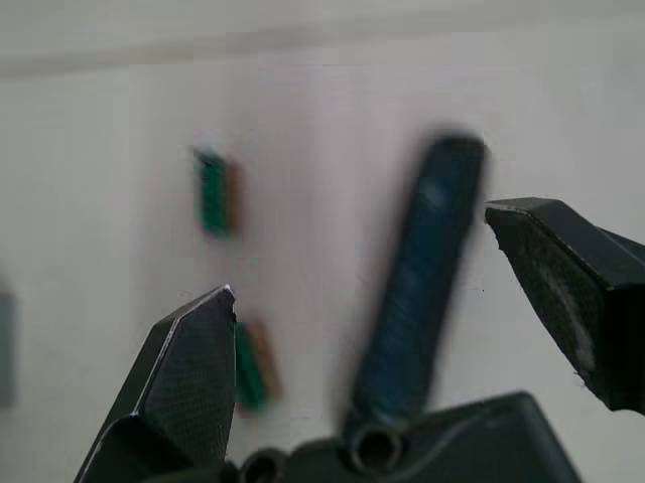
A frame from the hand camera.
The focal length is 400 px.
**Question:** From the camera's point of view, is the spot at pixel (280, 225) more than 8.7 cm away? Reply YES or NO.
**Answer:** YES

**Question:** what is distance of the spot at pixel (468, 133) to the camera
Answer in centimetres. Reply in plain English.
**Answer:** Seen from the camera, the spot at pixel (468, 133) lies at a depth of 22 cm.

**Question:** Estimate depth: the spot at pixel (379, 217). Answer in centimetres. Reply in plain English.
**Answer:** The distance from the camera to the spot at pixel (379, 217) is 21 cm.

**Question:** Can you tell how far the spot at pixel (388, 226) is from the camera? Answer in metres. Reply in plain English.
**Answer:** The depth of the spot at pixel (388, 226) is 0.21 m.

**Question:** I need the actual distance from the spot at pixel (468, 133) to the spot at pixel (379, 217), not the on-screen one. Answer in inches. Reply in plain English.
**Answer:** Going straight from the spot at pixel (468, 133) to the spot at pixel (379, 217) covers 3 in.

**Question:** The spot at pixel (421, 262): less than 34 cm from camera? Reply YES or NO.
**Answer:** YES

